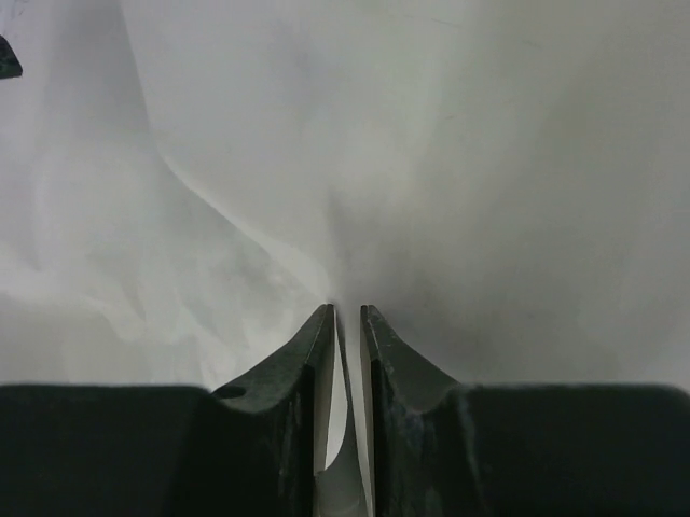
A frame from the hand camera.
Is it more than 7 centimetres from the camera to the surface at (613, 81)? yes
Work out how far the surface at (301, 485) is from the surface at (199, 81). around 17.1 centimetres
closer to camera: the surface at (51, 233) or the surface at (301, 485)? the surface at (301, 485)
Verify: the surface at (672, 415) has smaller depth from the camera than the surface at (411, 231). yes
Which would the camera see as farther away: the surface at (110, 251) or the surface at (199, 81)? the surface at (110, 251)
